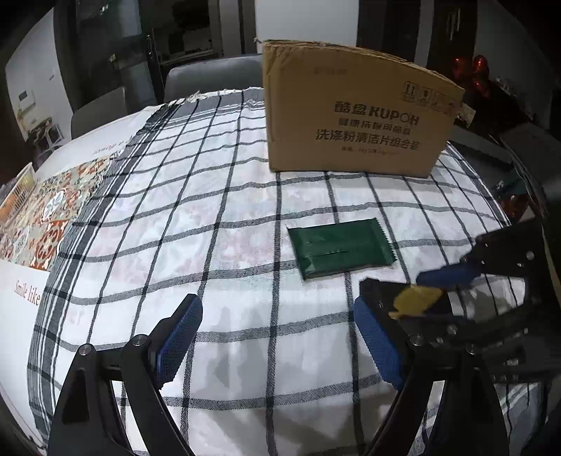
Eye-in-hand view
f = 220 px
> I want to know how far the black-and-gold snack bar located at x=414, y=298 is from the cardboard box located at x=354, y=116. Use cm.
~17.8 centimeters
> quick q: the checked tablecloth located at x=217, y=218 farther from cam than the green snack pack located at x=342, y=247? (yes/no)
Yes
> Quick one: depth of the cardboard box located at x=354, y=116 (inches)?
~7.3 inches
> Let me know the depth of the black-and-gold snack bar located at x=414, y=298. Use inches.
~5.2 inches
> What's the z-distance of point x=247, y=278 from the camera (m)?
~0.170 meters
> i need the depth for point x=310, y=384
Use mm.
~121 millimeters
